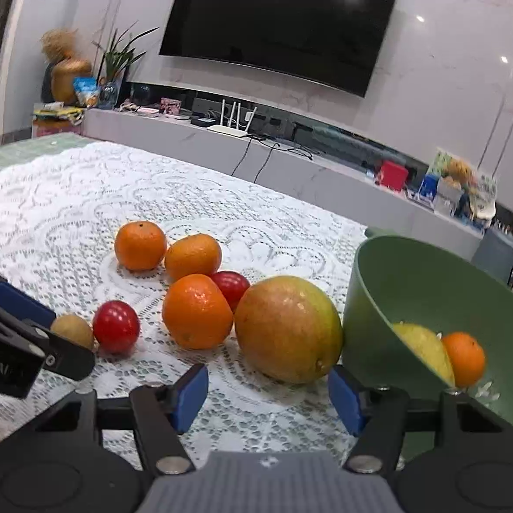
### Given the location of the orange at (x=196, y=313), what camera-frame translation (left/right, up/down, forward/back) would bring the wall-mounted television at (x=327, y=42) to it? [centimeters] Count left and down and forward as positive.
[32.2, 125.6, -106.5]

### Is the orange at (x=196, y=313) too big across to fit between gripper fingers set to 6 centimeters? (Y/N)
N

